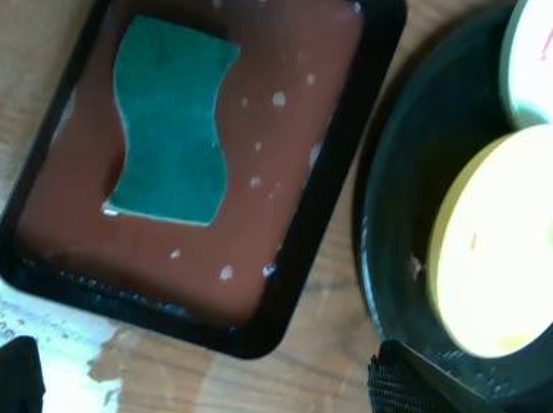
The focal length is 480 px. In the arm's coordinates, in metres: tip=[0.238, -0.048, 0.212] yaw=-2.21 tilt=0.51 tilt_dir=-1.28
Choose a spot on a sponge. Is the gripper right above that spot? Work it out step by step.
Sponge: pixel (167, 119)
Spot straight below the gripper: (95, 230)
Gap right in the image: about 0.040 m
Gap up in the image: about 0.070 m
Image right, in the arm's axes = (cos(yaw), sin(yaw)) = (cos(-2.21), sin(-2.21)) = (-0.597, -0.803)
Image up, in the arm's axes = (-sin(yaw), cos(yaw)) = (0.803, -0.597)
Move = gap right * image right + gap up * image up = 0.040 * (-0.597, -0.803) + 0.070 * (0.803, -0.597) = (0.032, -0.074) m
New position = tip + move = (0.238, -0.048) + (0.032, -0.074) = (0.270, -0.122) m
Length of the move = sqrt(0.032^2 + (-0.074)^2) = 0.081 m
Lined up (within 0.02 m)? 0.081 >= 0.02, so no
